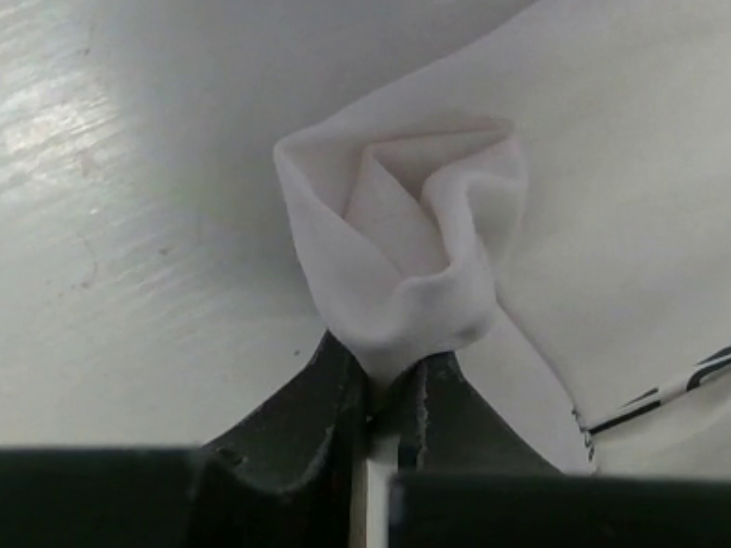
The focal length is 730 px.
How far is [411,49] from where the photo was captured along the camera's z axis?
120mm

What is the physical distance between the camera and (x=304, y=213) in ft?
0.425

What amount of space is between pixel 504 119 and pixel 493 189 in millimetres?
13

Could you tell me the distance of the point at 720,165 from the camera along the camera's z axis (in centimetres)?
14.9

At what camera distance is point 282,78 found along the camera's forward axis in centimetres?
12.0

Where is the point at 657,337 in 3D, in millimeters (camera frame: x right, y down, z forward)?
(76, 17, 182)

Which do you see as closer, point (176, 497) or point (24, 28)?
point (176, 497)

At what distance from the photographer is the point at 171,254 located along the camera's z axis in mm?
137

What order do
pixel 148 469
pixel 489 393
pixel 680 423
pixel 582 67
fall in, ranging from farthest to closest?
pixel 680 423 > pixel 489 393 > pixel 582 67 > pixel 148 469

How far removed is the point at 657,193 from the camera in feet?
0.494

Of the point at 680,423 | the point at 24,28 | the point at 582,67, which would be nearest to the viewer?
the point at 24,28

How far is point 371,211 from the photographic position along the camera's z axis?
13.2 cm

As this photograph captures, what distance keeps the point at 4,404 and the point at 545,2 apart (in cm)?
13.0

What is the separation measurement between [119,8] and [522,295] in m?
0.100

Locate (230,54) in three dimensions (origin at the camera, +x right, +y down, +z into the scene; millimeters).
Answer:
(-21, -35, 115)

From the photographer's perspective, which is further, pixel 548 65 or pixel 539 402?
pixel 539 402

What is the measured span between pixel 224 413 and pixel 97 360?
3.2 cm

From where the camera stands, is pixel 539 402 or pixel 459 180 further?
pixel 539 402

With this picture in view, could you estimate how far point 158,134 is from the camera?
0.122 meters

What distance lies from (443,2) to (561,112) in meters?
0.033

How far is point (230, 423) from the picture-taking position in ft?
0.559

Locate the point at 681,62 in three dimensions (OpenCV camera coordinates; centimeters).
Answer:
(6.0, -4.0, 13.0)

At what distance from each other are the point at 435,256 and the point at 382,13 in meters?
0.043
